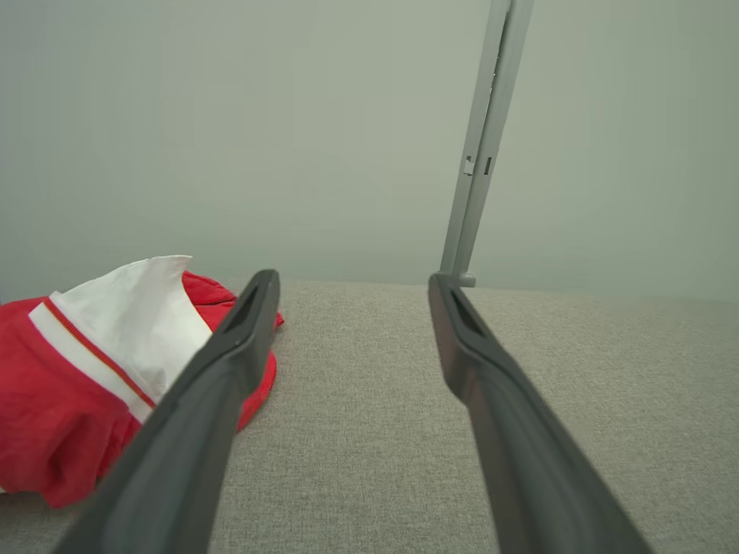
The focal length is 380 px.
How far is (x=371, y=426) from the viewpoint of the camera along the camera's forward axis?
28.0 cm

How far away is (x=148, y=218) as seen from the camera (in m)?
0.627

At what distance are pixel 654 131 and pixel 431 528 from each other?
814 millimetres

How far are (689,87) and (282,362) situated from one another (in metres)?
0.852

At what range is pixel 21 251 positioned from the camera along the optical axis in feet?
1.964

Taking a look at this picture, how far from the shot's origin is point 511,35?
0.613 meters

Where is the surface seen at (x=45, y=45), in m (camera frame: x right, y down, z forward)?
(-0.455, -0.327, 0.464)

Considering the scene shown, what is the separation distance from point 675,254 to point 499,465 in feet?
3.284

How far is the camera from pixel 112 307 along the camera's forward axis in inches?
7.20

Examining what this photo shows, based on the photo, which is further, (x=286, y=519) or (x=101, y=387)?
(x=286, y=519)

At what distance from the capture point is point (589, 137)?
0.711 metres

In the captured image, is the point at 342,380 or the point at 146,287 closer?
the point at 146,287

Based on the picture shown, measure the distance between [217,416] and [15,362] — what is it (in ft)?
0.518

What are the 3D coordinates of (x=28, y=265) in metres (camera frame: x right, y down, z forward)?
(-0.614, -0.019, 0.613)

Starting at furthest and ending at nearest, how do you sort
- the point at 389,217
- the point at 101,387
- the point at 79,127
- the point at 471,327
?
the point at 389,217 > the point at 79,127 > the point at 101,387 > the point at 471,327

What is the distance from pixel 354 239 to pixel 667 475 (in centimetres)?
58.8

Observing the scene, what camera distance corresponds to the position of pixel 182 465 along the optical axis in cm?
5.9

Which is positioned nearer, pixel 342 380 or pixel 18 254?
pixel 342 380

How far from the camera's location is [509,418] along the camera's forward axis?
0.235 ft

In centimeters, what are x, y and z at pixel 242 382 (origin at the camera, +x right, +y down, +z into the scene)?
(-2.8, 2.3, 8.2)

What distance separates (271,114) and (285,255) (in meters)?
0.266

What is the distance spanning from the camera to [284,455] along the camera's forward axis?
0.251 metres

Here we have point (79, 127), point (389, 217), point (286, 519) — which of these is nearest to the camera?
point (286, 519)
